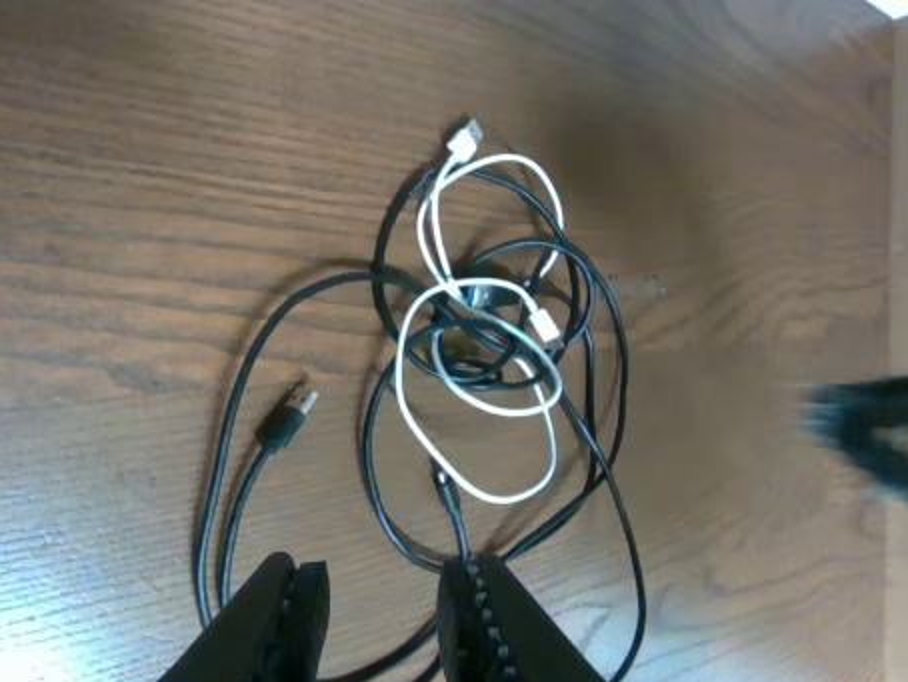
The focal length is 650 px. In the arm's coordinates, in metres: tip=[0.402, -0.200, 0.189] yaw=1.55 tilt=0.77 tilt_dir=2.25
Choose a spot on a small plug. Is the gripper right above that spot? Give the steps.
Small plug: at (285, 421)
Going straight down, the gripper lands at: (81, 448)
Offset right in the image ≈ 0.084 m
Offset up in the image ≈ 0.008 m
Image right, in the arm's axes = (cos(yaw), sin(yaw)) = (cos(1.55), sin(1.55)) = (0.021, 1.000)
Image up, in the arm's axes = (-sin(yaw), cos(yaw)) = (-1.000, 0.021)
Move = offset right × image right + offset up × image up = 0.084 × (0.021, 1.000) + 0.008 × (-1.000, 0.021) = (-0.006, 0.084) m
New position = tip + move = (0.402, -0.200) + (-0.006, 0.084) = (0.396, -0.116) m
Length of the move = √((-0.006)² + 0.084²) = 0.084 m
Lined up (within 0.02 m)? 0.084 ≥ 0.02, so no
